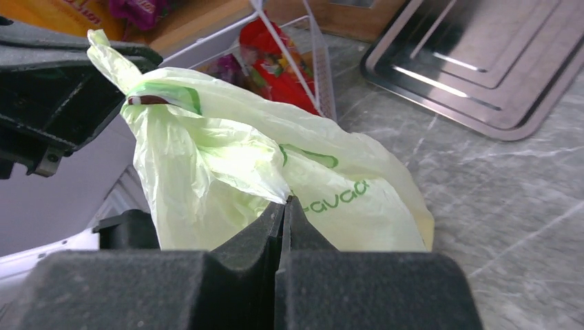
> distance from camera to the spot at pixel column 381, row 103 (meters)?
0.474 metres
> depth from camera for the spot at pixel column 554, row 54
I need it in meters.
0.386 metres
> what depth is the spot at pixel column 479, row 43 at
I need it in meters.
0.432 metres
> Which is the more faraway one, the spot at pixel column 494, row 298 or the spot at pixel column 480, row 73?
The spot at pixel column 480, row 73
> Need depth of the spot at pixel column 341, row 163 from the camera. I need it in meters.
0.190 metres
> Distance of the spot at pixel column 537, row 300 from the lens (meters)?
0.306 metres
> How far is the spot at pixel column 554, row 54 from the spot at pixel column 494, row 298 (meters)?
0.321 metres
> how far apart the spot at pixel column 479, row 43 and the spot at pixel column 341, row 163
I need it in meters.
0.382 metres
